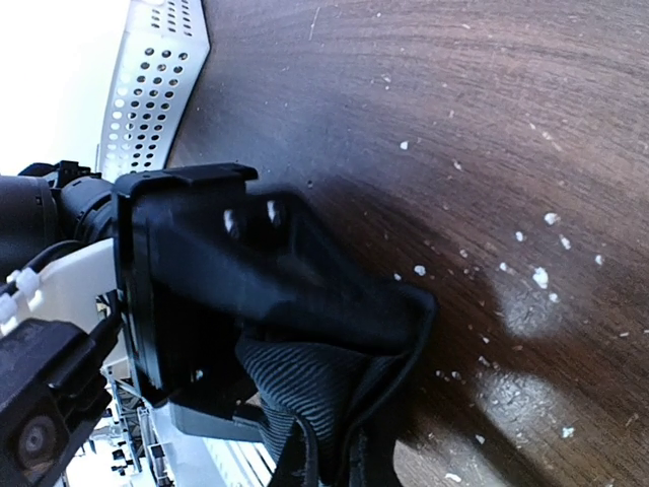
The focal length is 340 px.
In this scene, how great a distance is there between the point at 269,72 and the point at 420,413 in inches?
7.30

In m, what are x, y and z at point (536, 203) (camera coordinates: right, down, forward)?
(0.054, -0.010, 0.078)

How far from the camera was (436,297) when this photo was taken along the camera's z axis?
0.103 meters

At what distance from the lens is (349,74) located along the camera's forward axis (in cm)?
13.0

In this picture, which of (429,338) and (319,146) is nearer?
(429,338)

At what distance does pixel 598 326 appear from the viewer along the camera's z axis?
65 millimetres

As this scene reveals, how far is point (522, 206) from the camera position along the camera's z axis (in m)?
0.081

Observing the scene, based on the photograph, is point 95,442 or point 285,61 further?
point 95,442

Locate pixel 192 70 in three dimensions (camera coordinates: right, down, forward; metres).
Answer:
(-0.124, -0.155, 0.268)

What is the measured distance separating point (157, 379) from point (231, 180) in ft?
0.261

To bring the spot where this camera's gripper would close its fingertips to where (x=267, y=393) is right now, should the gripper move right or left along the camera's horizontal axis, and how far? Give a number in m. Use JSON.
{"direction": "left", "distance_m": 0.018}

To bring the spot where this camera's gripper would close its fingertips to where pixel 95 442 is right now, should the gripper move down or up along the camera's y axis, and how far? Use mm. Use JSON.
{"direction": "down", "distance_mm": 1903}

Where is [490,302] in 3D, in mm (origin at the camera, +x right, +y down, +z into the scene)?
(45, 17, 89)

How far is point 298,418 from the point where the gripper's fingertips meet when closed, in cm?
2.0

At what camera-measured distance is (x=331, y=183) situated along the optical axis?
141 millimetres

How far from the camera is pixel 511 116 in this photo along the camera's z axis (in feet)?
0.267

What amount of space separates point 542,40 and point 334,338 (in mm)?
99

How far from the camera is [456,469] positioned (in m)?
0.094

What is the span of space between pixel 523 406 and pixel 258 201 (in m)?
0.102

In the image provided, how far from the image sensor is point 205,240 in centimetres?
8.6

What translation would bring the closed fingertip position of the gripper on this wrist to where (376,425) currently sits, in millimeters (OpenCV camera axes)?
(10, -8, -14)

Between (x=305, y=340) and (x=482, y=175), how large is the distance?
6.7cm

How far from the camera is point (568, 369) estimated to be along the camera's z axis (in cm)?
7.0

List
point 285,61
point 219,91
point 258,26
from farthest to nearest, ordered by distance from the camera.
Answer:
point 219,91 → point 258,26 → point 285,61

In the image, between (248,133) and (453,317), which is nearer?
(453,317)

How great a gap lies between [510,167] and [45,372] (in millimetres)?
132

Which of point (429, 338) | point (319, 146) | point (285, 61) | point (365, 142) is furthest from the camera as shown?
point (285, 61)
